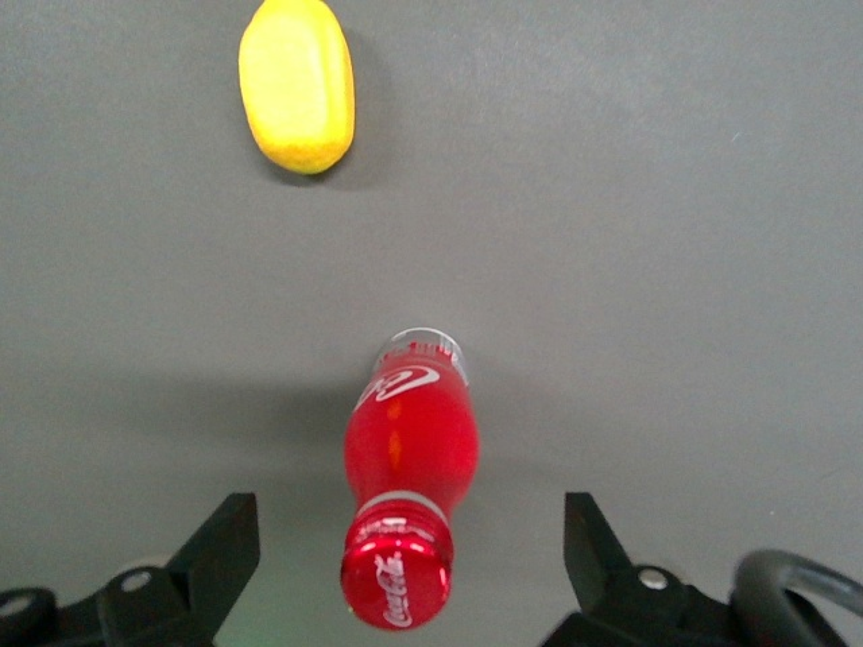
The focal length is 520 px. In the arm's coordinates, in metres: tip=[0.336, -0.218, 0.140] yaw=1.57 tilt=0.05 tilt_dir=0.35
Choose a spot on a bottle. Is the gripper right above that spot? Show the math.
Bottle: pixel (407, 465)
Going straight down, the gripper lands at: (405, 502)
Error right in the image ≈ 0.002 m
Error up in the image ≈ 0.012 m
Image right, in the arm's axes = (cos(yaw), sin(yaw)) = (cos(1.57), sin(1.57)) = (0.001, 1.000)
Image up, in the arm's axes = (-sin(yaw), cos(yaw)) = (-1.000, 0.001)
Move = error right × image right + error up × image up = 0.002 × (0.001, 1.000) + 0.012 × (-1.000, 0.001) = (-0.012, 0.002) m
Goal = tip + move = (0.336, -0.218) + (-0.012, 0.002) = (0.324, -0.216) m
Length of the move = √((-0.012)² + 0.002²) = 0.012 m
Lined up (within 0.02 m)? 0.012 < 0.02, so yes
